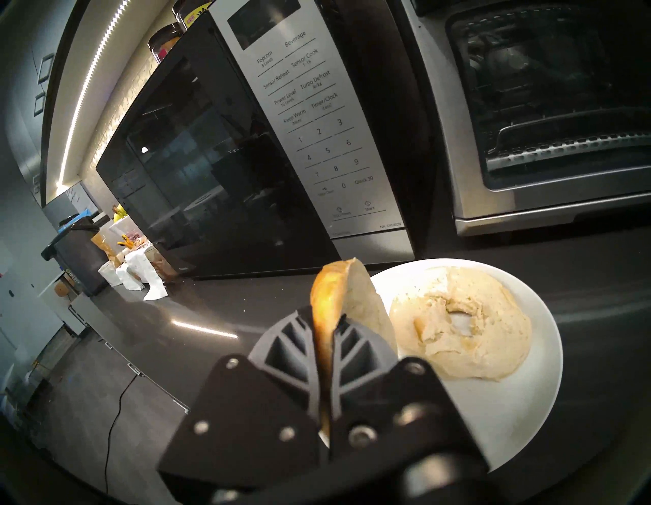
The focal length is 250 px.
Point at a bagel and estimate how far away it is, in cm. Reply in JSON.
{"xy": [496, 348], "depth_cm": 14.7}
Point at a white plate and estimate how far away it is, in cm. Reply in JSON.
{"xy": [507, 411], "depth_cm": 12.0}
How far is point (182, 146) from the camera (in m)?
0.279
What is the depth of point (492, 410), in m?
0.125
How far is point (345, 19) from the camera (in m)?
0.161
